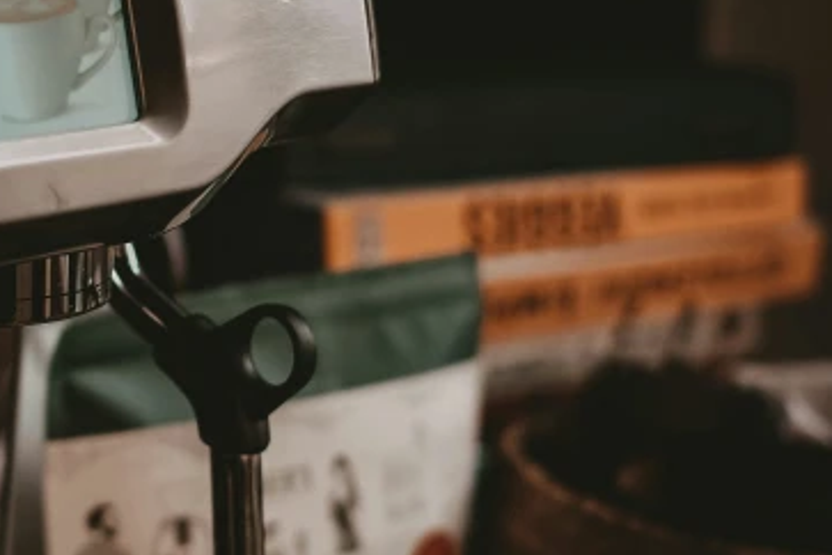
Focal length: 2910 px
What's the end-to-end length of the stack of book?
Answer: About 253 millimetres
Compute the depth of the stack of book in camera coordinates.
Answer: About 1216 millimetres
